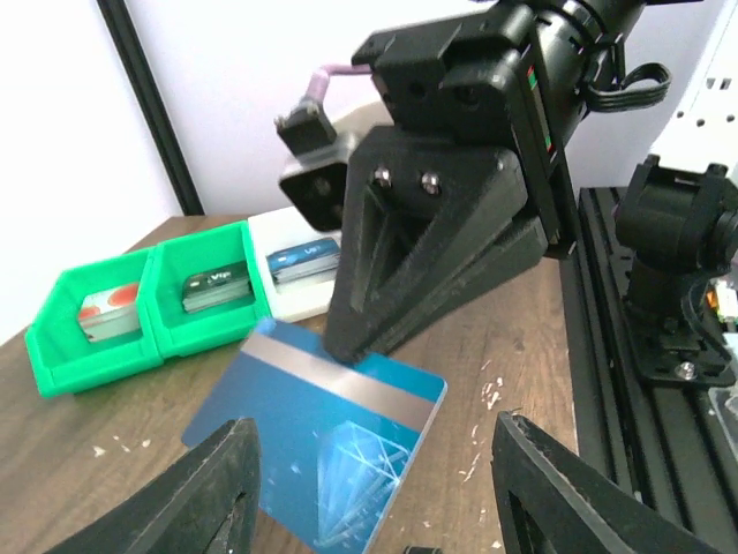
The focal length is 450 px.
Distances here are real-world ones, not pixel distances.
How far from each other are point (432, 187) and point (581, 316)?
0.39 metres

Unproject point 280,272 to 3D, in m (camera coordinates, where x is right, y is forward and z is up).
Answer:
(-0.123, 0.600, 0.011)

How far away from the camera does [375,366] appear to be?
5.38 inches

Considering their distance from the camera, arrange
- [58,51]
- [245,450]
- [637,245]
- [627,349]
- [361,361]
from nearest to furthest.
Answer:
[245,450] → [361,361] → [637,245] → [627,349] → [58,51]

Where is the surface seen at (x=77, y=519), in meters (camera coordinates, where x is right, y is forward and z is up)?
(-0.237, 0.357, -0.191)

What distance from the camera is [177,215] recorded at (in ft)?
2.97

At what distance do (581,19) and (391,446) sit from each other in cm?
16.2

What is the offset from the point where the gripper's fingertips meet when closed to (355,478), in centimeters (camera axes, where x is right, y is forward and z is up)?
(-0.5, 2.3, -1.7)

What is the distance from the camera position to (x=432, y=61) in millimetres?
132

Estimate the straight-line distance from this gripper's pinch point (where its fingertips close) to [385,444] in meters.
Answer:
0.03

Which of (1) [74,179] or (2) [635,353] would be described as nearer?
(2) [635,353]

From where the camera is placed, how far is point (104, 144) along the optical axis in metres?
0.74

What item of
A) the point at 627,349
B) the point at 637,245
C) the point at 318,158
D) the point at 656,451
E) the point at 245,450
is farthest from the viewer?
the point at 627,349

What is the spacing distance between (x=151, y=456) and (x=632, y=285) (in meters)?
0.47

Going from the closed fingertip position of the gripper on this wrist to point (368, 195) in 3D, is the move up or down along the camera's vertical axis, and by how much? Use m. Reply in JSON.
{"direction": "up", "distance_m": 0.065}

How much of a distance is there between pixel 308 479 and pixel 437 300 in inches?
2.57

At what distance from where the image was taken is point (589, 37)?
0.17m

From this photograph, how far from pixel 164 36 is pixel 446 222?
0.82m

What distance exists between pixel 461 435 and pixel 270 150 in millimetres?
633

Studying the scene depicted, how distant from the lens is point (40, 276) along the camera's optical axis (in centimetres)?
64.6

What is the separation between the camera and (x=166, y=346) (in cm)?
47.0

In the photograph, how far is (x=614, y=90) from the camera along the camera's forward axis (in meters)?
0.18

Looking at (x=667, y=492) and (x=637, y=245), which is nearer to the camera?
(x=667, y=492)

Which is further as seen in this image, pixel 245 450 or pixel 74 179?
pixel 74 179

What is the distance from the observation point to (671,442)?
13.07 inches

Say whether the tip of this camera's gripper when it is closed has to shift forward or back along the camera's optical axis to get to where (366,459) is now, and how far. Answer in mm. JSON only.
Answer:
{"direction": "forward", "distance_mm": 25}

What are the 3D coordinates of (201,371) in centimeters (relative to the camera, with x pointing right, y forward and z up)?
(-18.7, 48.8, -9.7)
